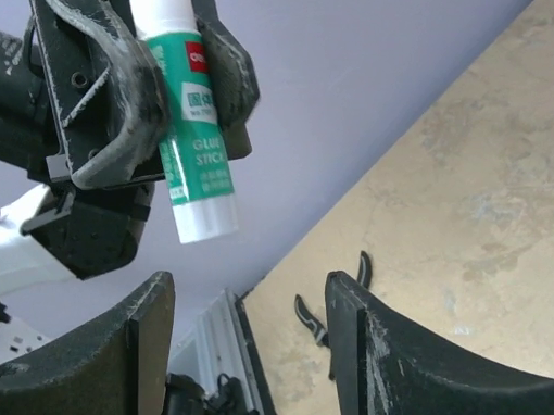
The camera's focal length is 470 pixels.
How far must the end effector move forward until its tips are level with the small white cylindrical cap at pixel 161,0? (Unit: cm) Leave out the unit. 5.7
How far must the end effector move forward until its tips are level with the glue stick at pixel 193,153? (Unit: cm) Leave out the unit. 2.2
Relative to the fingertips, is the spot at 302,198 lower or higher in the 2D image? higher
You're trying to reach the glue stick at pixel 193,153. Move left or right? left
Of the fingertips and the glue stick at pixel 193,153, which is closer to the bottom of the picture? the fingertips
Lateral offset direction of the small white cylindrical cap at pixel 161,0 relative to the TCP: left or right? left
